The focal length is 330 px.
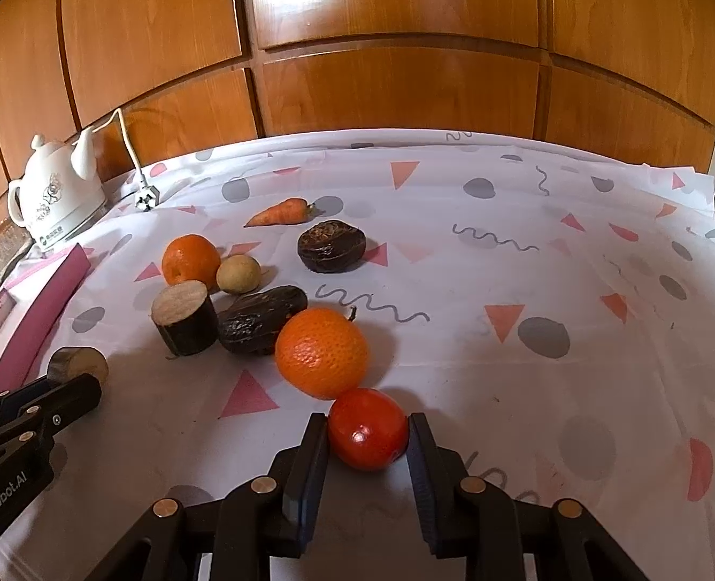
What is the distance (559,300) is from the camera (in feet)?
0.565

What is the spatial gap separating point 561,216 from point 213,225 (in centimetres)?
31.3

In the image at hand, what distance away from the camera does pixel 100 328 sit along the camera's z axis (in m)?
0.181

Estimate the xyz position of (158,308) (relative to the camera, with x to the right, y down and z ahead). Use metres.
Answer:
(-0.107, 0.006, 0.154)

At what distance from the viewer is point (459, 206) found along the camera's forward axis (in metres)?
0.265

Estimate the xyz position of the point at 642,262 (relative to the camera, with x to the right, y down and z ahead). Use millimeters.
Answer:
(239, -34, 201)

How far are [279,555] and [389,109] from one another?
1.481 ft

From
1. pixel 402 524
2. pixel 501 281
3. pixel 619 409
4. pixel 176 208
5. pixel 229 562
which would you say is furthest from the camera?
pixel 176 208

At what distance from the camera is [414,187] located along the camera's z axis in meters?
0.284

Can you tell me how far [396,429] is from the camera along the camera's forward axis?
0.339 feet

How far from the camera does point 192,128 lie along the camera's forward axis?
41.6cm

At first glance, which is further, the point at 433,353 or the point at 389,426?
the point at 433,353

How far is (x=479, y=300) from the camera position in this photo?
0.177m

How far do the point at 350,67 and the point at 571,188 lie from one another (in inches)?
11.80

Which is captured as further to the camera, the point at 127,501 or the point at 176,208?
the point at 176,208

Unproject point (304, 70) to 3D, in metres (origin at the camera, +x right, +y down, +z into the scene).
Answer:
(-0.071, -0.294, 0.362)

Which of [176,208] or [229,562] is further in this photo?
[176,208]

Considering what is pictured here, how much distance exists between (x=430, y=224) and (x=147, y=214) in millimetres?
279

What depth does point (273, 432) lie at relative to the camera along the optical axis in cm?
12.3

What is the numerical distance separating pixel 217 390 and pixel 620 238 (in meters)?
0.331

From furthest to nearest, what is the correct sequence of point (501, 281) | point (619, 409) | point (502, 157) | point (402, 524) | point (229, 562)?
1. point (502, 157)
2. point (501, 281)
3. point (619, 409)
4. point (402, 524)
5. point (229, 562)

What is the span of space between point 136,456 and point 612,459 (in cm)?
21.1

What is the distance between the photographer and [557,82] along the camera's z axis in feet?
1.037
